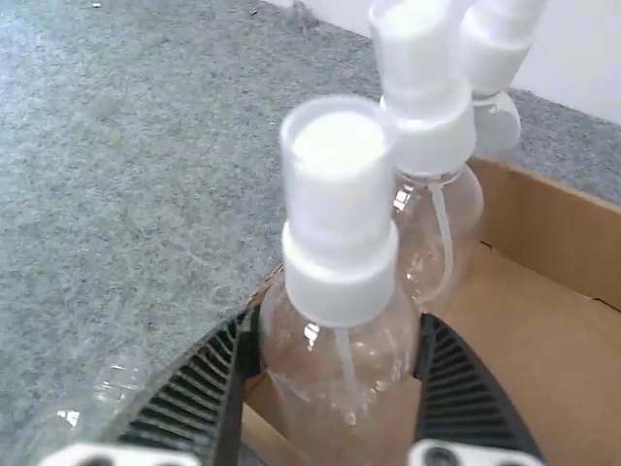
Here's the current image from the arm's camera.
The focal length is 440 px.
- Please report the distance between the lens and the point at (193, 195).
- 26.4 centimetres
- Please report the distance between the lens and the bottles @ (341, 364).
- 10.7 centimetres
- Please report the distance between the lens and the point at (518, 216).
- 20.7 centimetres
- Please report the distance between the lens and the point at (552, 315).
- 20.8 centimetres
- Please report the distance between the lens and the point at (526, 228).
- 20.9 centimetres
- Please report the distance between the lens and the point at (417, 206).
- 14.3 centimetres
